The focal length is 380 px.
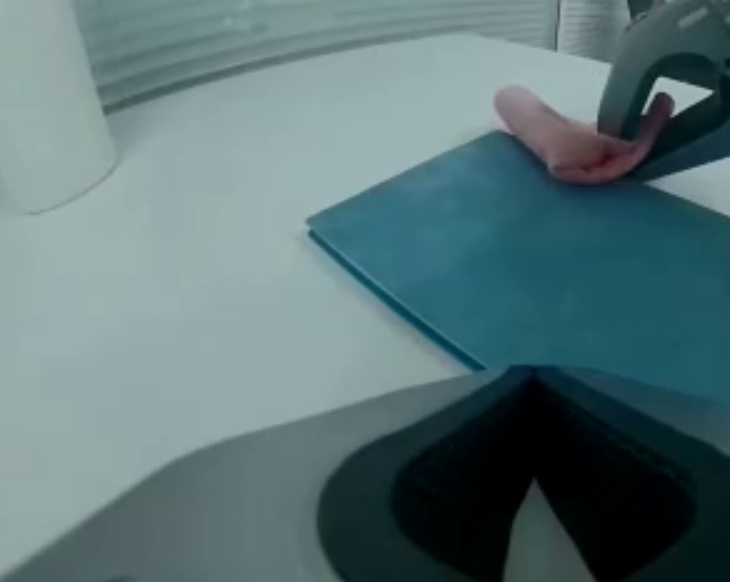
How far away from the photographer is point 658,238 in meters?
0.145

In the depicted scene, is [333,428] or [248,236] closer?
[333,428]

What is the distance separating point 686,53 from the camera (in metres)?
0.106

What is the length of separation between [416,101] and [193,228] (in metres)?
0.222

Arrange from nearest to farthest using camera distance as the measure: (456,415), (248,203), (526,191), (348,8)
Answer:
1. (456,415)
2. (526,191)
3. (248,203)
4. (348,8)

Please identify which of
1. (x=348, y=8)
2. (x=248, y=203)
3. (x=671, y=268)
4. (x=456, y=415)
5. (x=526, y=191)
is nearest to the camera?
(x=456, y=415)

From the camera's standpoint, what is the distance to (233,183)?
0.245m

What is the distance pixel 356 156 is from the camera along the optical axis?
0.255 meters

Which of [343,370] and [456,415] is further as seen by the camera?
[343,370]

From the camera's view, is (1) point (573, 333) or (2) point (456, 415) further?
(1) point (573, 333)

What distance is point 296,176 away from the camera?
0.800 ft

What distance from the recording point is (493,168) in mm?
205

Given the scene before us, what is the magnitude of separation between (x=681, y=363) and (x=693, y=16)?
0.515 feet

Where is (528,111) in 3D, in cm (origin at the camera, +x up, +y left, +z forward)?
(11.5, -10.0, 20.8)

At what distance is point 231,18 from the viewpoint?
1.373ft

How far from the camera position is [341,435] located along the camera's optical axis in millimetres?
81

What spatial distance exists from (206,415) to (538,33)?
0.989 meters

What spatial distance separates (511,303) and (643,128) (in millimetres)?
136

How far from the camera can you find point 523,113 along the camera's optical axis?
8.28 inches

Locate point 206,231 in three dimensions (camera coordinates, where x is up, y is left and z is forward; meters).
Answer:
(0.029, 0.087, 0.214)

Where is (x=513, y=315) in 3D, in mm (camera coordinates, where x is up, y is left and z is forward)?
(-11, -55, 140)

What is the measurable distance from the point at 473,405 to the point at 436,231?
10.8 centimetres

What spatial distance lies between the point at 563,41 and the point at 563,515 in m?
1.074
